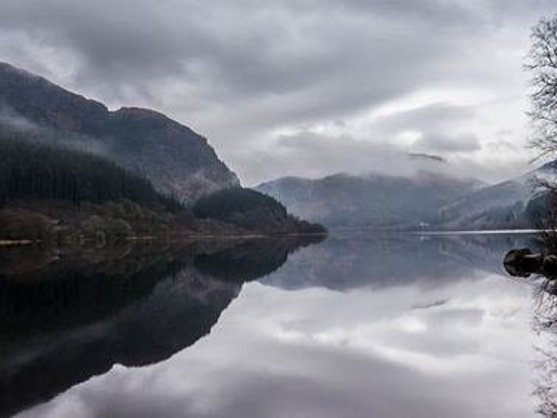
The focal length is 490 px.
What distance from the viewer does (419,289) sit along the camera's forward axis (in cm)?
2062

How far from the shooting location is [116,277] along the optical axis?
87.5 feet

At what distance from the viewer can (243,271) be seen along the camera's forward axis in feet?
105

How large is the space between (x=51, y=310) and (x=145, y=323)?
155 inches

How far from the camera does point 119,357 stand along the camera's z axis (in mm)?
9471

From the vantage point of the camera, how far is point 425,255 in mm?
51722

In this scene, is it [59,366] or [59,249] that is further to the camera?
[59,249]

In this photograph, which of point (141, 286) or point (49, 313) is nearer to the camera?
point (49, 313)

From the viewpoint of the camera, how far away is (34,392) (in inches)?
295

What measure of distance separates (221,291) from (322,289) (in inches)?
184

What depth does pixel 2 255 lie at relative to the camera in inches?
2094

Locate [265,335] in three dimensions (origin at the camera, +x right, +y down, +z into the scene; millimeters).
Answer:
(-277, 3017, 11650)

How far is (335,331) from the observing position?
12.0 metres

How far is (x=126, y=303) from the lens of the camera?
1716 centimetres

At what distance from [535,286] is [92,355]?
16.6 m

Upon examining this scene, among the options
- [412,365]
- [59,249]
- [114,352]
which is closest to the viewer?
[412,365]

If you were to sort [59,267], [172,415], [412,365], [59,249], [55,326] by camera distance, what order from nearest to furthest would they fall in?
[172,415] → [412,365] → [55,326] → [59,267] → [59,249]

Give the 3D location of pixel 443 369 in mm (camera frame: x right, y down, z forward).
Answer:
(2806, 2724, 8056)

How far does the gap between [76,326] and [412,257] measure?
1635 inches

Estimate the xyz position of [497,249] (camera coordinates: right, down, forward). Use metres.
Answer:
(26.49, 4.94, 57.08)

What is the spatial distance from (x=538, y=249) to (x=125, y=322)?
45.7 metres

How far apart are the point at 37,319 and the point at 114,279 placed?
12192 mm
